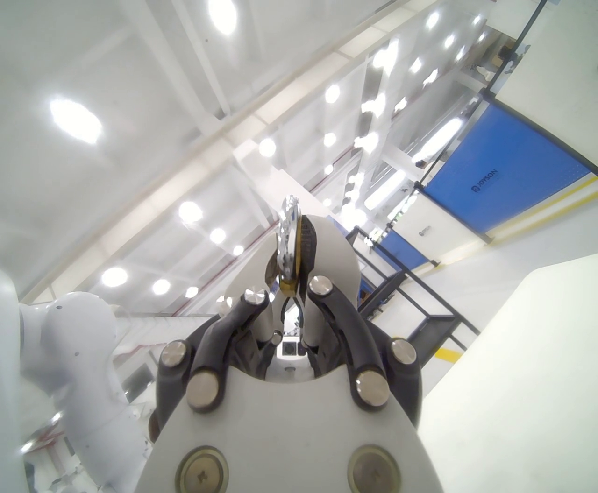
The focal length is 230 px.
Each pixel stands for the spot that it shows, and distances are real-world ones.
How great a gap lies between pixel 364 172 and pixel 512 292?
4503 millimetres

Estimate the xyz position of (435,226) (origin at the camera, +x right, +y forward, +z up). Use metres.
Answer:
(1.976, 3.152, 0.138)

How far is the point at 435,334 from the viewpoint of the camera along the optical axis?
3.593ft

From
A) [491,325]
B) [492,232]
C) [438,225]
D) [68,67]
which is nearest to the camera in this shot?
[491,325]

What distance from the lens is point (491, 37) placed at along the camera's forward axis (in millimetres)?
4636

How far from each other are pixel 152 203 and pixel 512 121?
416.0cm

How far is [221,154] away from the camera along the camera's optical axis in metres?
3.349

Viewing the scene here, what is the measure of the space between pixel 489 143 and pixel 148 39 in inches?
135.34

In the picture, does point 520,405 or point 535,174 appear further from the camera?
point 535,174

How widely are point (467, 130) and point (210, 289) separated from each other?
5.555 m

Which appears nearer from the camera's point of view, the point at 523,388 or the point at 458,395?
the point at 523,388

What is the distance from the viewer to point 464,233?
2843 millimetres

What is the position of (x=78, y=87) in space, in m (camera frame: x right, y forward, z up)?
(-2.161, 2.021, 1.474)

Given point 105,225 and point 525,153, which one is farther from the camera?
point 105,225

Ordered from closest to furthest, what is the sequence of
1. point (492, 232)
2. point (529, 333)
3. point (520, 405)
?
point (520, 405)
point (529, 333)
point (492, 232)

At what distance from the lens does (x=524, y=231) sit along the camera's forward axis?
2089 mm

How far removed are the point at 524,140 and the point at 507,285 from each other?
1.184m

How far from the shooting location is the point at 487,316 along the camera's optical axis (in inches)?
65.14

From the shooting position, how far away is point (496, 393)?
0.325 m

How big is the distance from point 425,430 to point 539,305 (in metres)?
0.322

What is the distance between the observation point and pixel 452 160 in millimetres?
2324

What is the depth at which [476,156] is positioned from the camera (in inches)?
82.61

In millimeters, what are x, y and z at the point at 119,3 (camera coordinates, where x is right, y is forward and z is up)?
(-1622, 1805, 2135)
